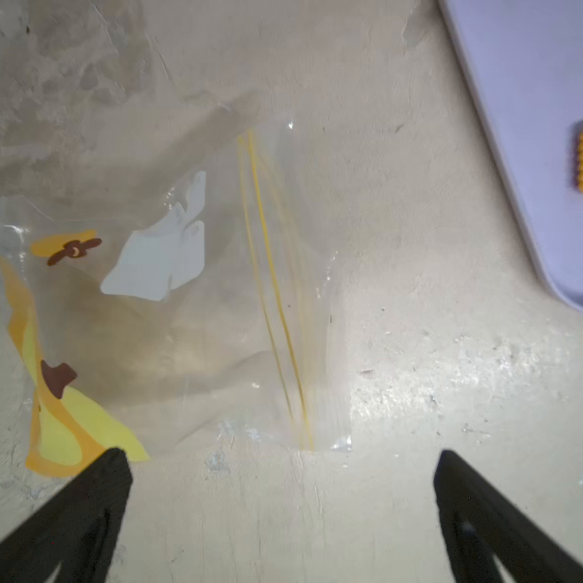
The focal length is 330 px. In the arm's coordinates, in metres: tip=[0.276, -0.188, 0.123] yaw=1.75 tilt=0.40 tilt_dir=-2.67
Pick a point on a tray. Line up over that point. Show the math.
Tray: pixel (540, 212)
Where the gripper would land: (306, 354)
Gap right in the image ≈ 0.128 m
Gap up in the image ≈ 0.080 m
Image right, in the arm's axes = (cos(yaw), sin(yaw)) = (cos(1.75), sin(1.75)) = (-0.178, 0.984)
Image up, in the arm's axes = (-sin(yaw), cos(yaw)) = (-0.984, -0.178)
Move = gap right * image right + gap up * image up = 0.128 * (-0.178, 0.984) + 0.080 * (-0.984, -0.178) = (-0.102, 0.112) m
Target = tip + move = (0.276, -0.188) + (-0.102, 0.112) = (0.174, -0.076) m
Distance to move = sqrt((-0.102)^2 + 0.112^2) = 0.151 m
Lined up before the move (within 0.02 m)? 0.151 >= 0.02, so no
